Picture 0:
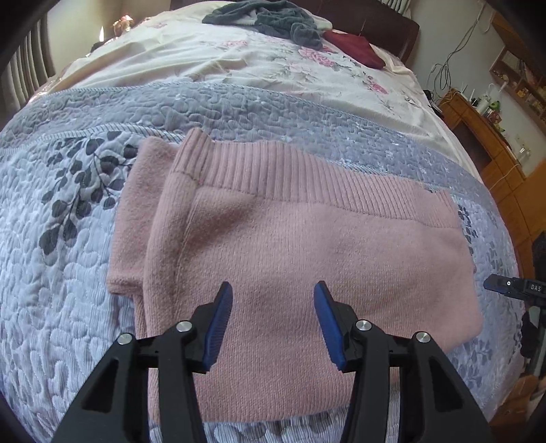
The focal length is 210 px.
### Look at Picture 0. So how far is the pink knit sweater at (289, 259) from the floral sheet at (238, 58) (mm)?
Roughly 493 mm in a straight line.

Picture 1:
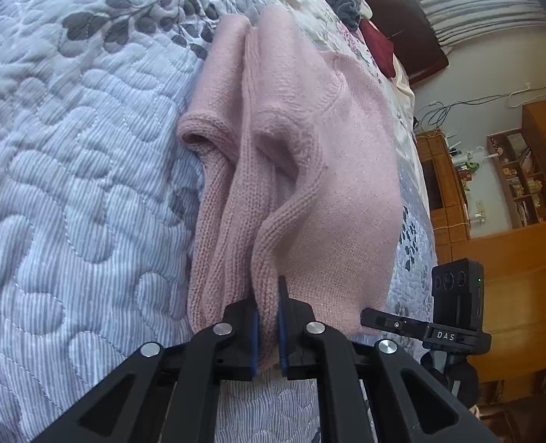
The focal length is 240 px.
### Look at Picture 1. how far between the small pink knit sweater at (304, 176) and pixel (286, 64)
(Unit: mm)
71 mm or so.

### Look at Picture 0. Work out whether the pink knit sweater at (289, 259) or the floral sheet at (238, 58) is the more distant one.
The floral sheet.

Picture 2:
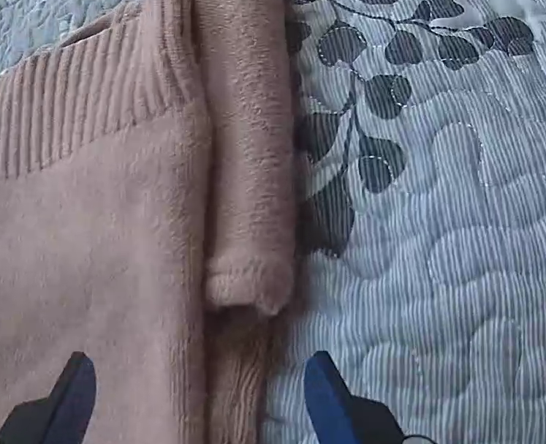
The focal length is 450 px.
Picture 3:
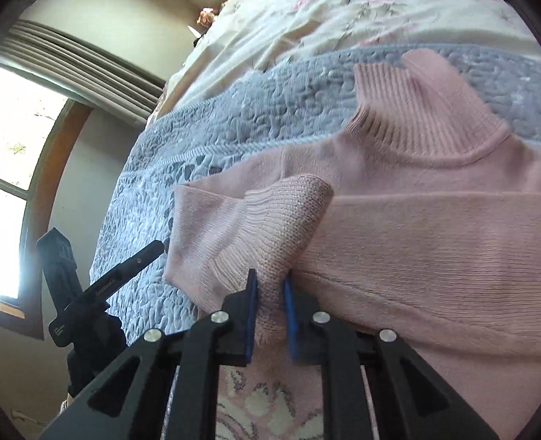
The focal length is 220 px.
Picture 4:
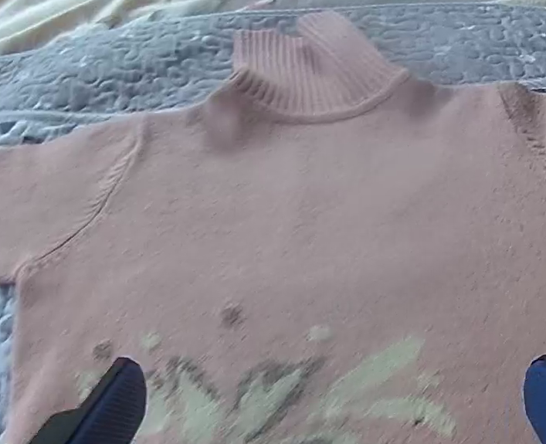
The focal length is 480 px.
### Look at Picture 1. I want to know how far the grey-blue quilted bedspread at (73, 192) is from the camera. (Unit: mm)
67 mm.

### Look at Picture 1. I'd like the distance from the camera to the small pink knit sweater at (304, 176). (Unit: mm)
Its depth is about 104 mm.

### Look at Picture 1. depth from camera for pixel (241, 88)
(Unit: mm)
About 126 mm.

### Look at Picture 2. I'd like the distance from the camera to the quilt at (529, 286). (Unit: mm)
Maybe 122 mm.

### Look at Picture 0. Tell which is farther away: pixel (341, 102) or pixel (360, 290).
Pixel (341, 102) is more distant.

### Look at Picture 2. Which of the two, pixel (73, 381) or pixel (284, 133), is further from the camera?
I'd go with pixel (284, 133).

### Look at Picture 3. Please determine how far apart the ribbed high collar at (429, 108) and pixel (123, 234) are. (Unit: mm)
Roughly 646 mm.

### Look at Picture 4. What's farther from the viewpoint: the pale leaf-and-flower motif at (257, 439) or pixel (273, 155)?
Pixel (273, 155) is farther.

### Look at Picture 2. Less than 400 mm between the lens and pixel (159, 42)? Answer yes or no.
Yes

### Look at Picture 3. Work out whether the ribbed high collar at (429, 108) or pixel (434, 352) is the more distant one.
The ribbed high collar at (429, 108) is further.

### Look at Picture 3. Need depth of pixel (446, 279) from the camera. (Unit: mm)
121 mm.

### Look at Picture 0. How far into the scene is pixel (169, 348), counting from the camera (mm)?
About 61 mm from the camera.

